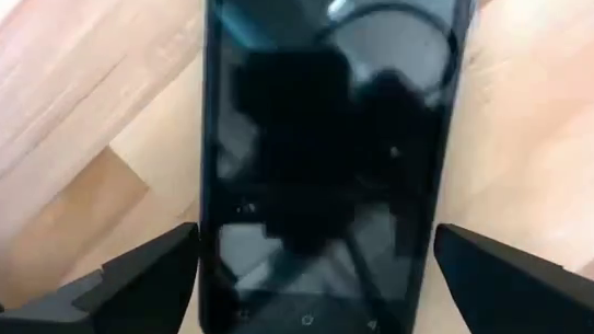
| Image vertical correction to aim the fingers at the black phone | up |
